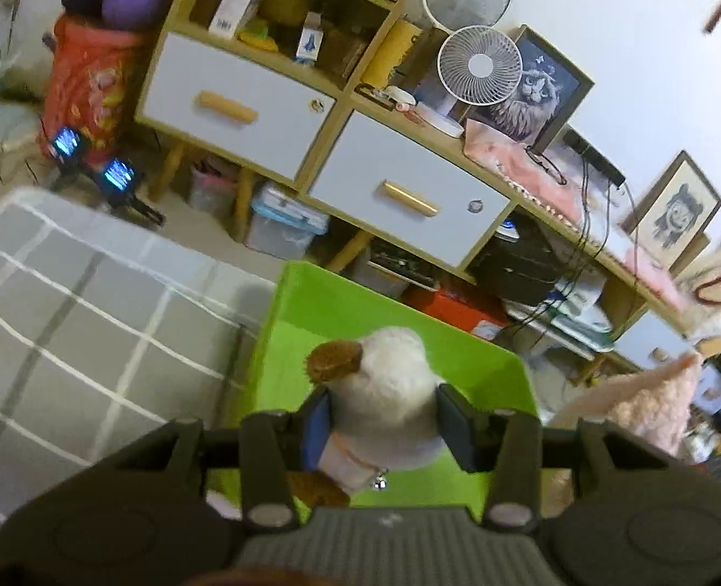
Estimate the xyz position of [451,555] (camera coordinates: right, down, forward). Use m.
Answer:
(0.012, 0.038, 0.049)

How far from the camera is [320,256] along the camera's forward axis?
989 mm

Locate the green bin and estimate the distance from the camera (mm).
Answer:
(278, 361), 329 mm

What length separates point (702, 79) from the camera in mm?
764

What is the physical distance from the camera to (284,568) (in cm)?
4.6

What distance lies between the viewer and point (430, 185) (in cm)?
77.8

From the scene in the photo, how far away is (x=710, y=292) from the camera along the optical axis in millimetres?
1026

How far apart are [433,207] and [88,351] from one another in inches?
26.98

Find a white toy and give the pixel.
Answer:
(382, 388)

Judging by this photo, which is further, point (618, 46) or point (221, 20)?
point (618, 46)

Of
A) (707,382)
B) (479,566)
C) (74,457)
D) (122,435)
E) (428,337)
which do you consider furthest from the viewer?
(707,382)

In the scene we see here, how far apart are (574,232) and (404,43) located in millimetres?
572

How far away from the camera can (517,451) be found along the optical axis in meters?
0.077

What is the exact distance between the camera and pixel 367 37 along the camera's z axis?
69.6cm

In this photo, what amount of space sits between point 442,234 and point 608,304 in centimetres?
59.4

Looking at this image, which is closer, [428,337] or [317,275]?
[317,275]

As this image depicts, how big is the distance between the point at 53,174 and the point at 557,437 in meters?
0.969

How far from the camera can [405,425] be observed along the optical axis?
0.414 ft

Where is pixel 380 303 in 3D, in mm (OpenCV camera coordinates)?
(18, 9, 354)
